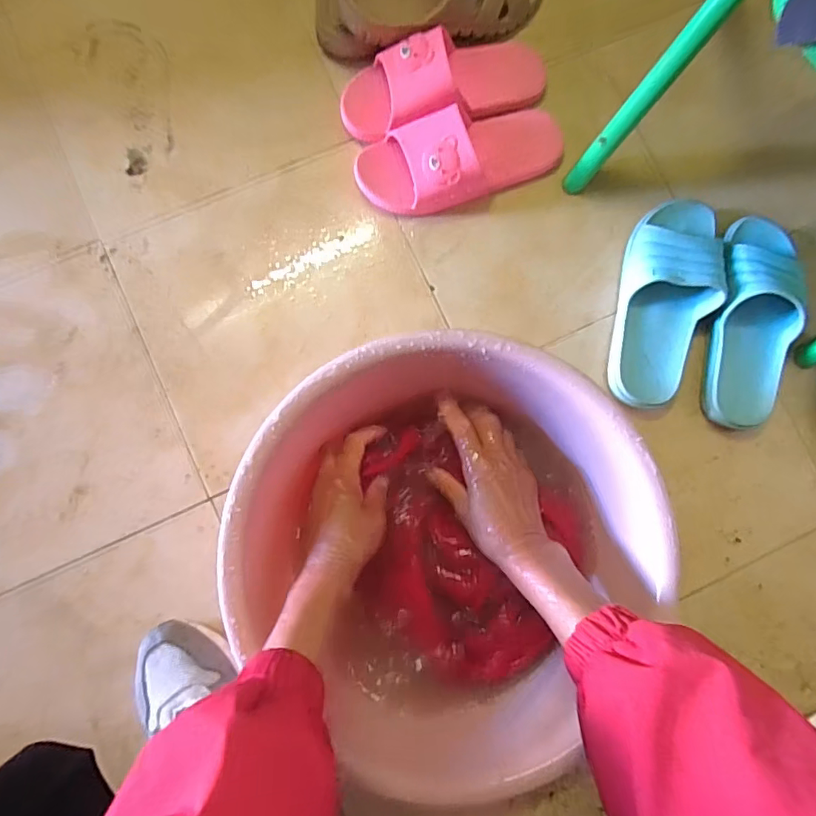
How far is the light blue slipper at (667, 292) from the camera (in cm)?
53.1
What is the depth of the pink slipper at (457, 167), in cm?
53.6
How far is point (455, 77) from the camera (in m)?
0.516
